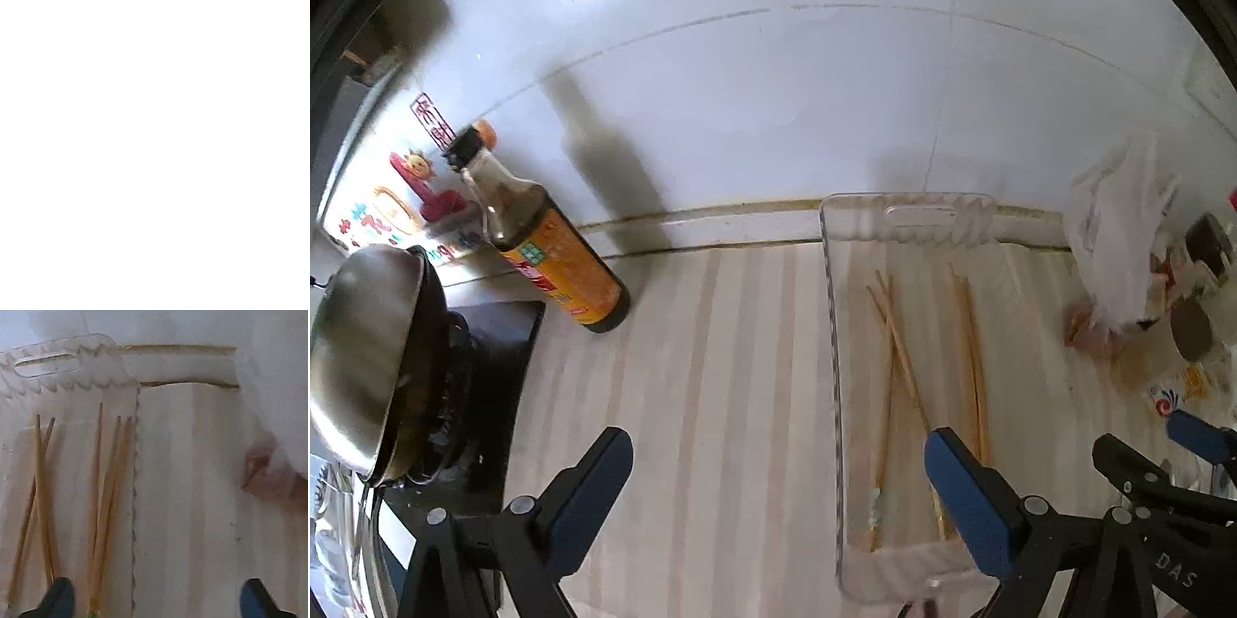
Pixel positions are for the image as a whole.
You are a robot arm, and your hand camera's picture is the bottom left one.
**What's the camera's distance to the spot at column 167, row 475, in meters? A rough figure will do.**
Approx. 0.25 m.

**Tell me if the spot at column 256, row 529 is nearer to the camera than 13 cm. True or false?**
False.

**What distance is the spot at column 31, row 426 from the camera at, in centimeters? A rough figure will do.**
Approx. 28 cm.

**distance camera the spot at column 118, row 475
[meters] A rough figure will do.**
Approx. 0.25 m.

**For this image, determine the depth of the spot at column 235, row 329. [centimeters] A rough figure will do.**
Approx. 22 cm.

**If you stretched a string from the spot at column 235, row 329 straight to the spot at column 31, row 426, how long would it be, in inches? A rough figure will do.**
Approx. 8 in.

